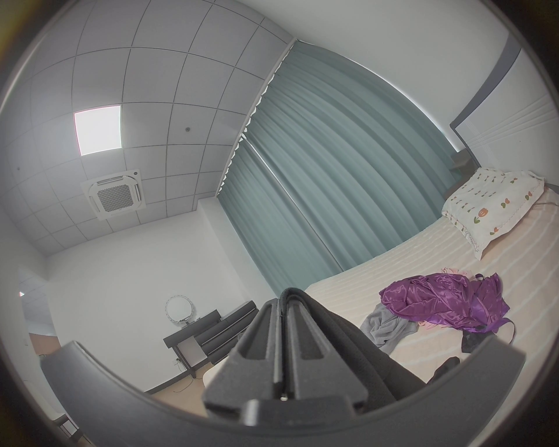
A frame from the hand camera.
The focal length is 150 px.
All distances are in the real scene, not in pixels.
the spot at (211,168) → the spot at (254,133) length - 1.06 metres.
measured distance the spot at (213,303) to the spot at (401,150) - 3.49 metres.
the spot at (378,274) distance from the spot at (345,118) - 1.46 metres.
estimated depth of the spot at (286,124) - 1.71 metres.
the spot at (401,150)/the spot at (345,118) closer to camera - The spot at (401,150).
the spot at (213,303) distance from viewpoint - 2.49 metres.
